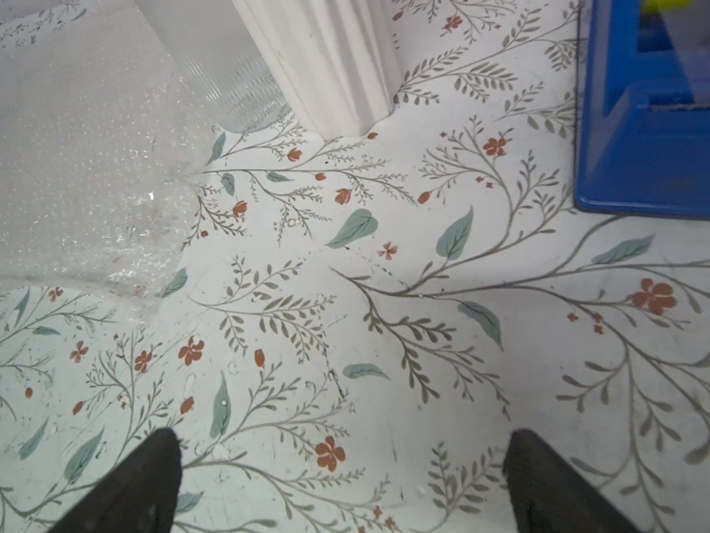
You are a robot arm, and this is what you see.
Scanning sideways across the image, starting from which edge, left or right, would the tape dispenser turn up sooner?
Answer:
Right
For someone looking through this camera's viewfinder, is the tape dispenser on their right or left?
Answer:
Right
